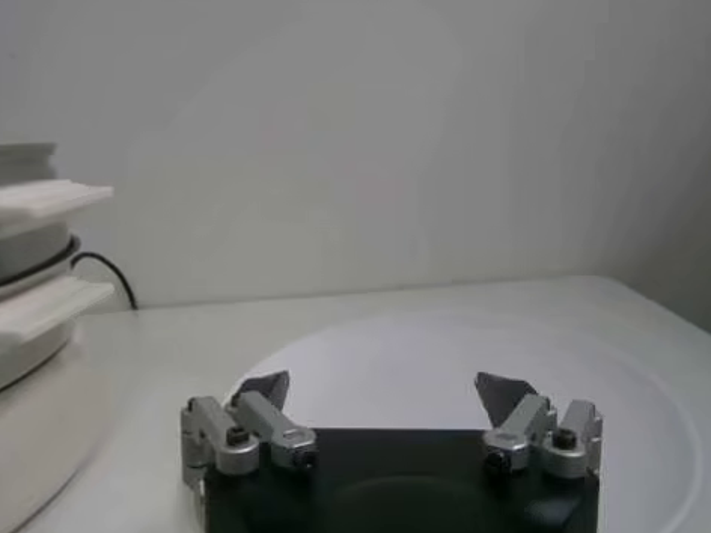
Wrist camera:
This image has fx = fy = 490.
Input: How far off is the surface at [407, 173] from whoever took this picture? Roughly is fine. Don't use digits.
Output: Sixty-two centimetres
Input: Depth of the surface at [702, 231] from the viewer? Roughly is fine. Don't use digits.
Output: Sixty-six centimetres
Input: Can you tell how far the surface at [164, 255] is from the camera? Roughly is fine. Don't use digits.
Output: Sixty-four centimetres
Input: Based on this photo, what's the distance between the surface at [169, 201] and the surface at [407, 173]? Roughly is fine. Don't use digits.
Output: Thirty centimetres
